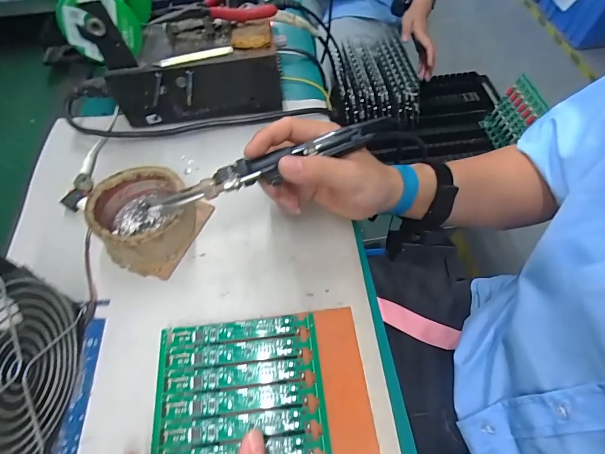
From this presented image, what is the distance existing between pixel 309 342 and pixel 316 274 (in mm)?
65

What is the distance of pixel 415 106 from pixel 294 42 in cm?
35.6

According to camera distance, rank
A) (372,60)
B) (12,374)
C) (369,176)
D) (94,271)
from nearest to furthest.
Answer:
(12,374)
(369,176)
(94,271)
(372,60)

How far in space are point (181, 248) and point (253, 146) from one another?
0.397 ft

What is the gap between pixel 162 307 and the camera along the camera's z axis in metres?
0.307

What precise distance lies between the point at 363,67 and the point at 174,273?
587 millimetres

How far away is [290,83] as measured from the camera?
0.458 metres

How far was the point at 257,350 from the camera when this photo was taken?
0.276 metres

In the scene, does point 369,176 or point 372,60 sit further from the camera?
point 372,60

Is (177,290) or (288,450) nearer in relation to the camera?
(288,450)

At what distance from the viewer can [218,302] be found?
309 mm

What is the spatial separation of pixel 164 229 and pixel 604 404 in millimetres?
382

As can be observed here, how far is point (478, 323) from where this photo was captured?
0.407 meters

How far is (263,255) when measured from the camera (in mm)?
331

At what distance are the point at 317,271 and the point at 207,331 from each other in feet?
0.355

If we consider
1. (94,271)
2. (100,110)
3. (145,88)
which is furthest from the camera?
(100,110)

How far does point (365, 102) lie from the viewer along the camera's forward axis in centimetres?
70.4

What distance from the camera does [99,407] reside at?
0.266 m

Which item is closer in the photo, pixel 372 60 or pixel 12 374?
pixel 12 374

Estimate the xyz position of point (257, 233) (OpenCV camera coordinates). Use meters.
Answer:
(-0.043, 0.007, 0.340)

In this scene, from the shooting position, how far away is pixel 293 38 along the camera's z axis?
18.58 inches

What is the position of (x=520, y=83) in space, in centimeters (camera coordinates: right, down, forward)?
(41.2, -27.0, 66.8)

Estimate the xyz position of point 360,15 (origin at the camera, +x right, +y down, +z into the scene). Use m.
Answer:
(0.145, -0.524, 0.877)
